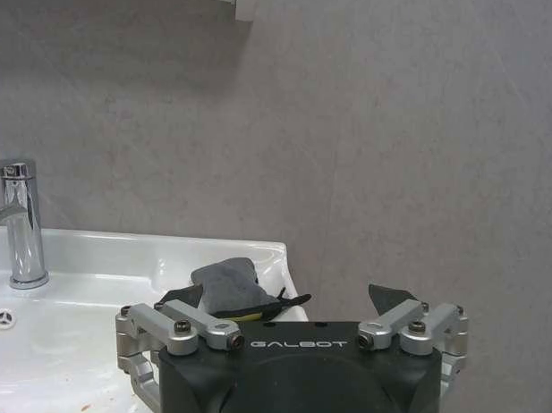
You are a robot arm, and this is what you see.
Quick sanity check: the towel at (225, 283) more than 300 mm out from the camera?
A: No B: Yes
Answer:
B: Yes
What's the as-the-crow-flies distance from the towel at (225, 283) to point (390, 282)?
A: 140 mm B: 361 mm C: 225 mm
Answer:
B: 361 mm
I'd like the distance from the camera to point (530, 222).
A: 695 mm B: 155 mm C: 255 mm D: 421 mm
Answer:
A: 695 mm
